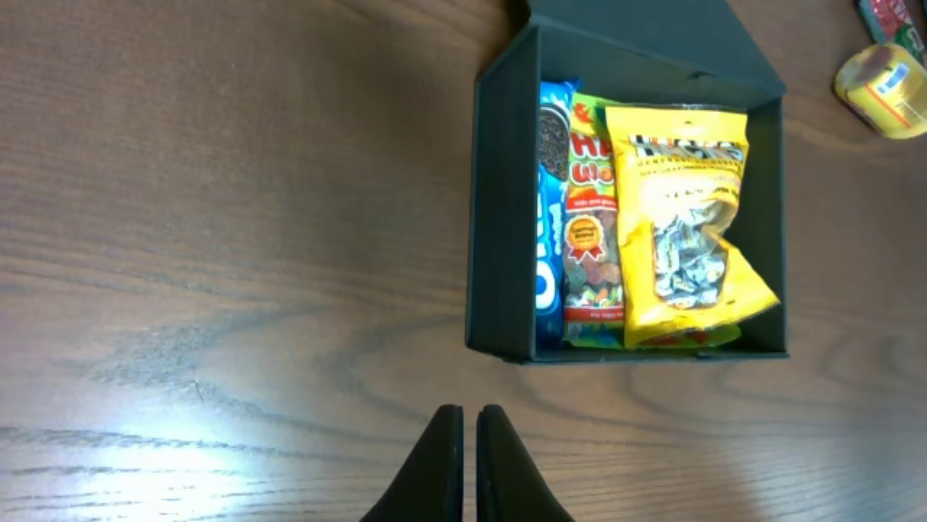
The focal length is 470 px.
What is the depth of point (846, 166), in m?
0.47
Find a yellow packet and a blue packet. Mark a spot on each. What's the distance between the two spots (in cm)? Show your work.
Yellow packet: pixel (697, 290), depth ≈ 30.6 cm
Blue packet: pixel (555, 92), depth ≈ 29.1 cm
Difference in the image plane ≈ 15.6 cm
Depth difference = 30.6 − 29.1 = 1.5 cm
Distance = √(difference in the image plane² + depth difference²) = √(15.6² + 1.5²) = 15.7 cm
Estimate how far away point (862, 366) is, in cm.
46.0
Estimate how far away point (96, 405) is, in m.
0.23
